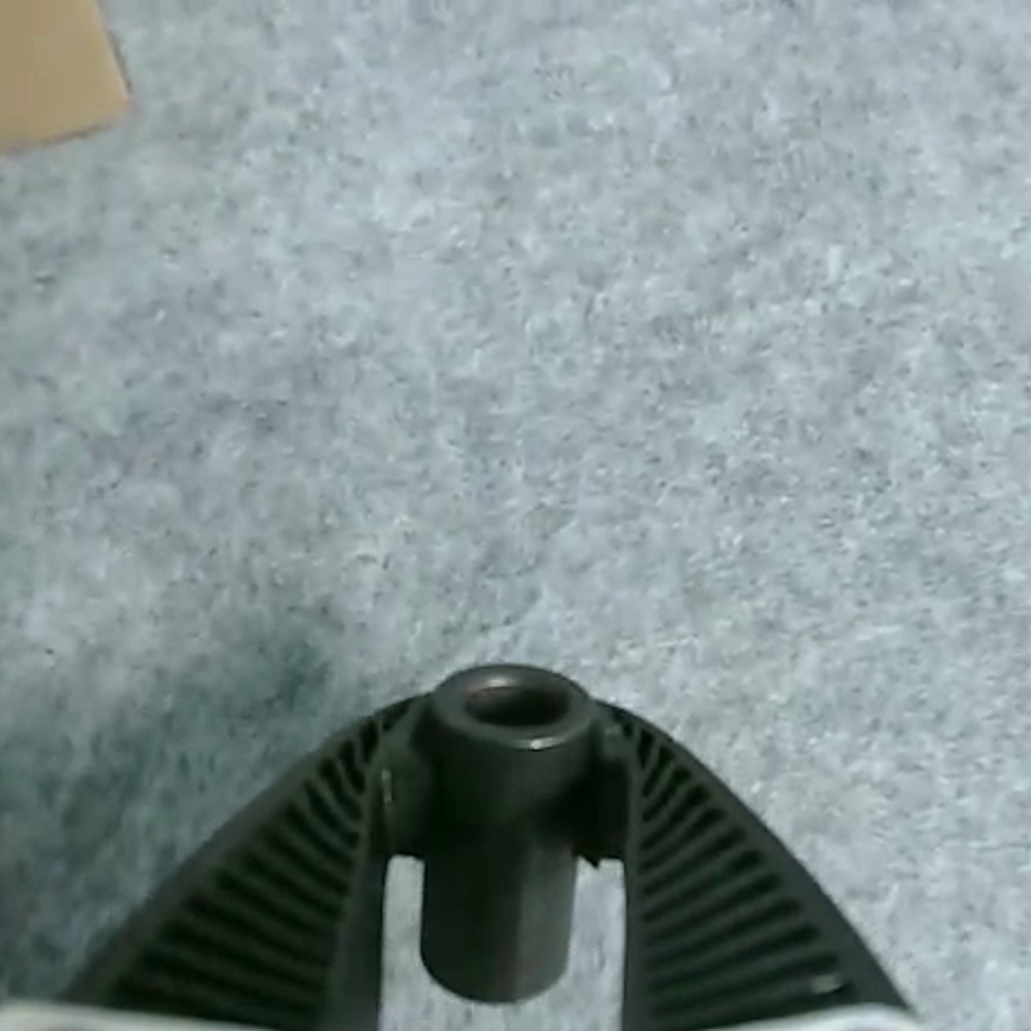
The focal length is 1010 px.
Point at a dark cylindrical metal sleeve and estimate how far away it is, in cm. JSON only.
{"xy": [506, 736], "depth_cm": 10.8}
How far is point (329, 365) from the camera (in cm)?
17.8
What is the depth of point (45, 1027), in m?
0.070
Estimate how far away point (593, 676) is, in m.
0.165
